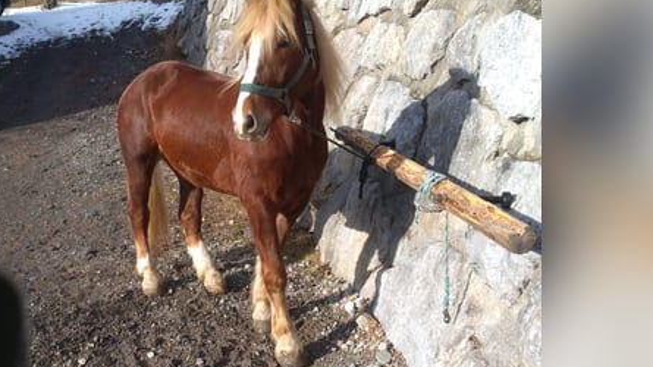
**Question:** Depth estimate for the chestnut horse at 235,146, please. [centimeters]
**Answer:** about 388.1 cm

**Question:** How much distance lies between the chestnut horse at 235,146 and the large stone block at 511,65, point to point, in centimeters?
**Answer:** about 139.8 cm

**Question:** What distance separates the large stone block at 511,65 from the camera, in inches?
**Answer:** about 128.3 in

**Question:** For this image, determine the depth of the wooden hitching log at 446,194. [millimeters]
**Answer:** about 2980 mm

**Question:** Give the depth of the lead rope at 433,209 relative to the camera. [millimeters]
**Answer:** about 3261 mm

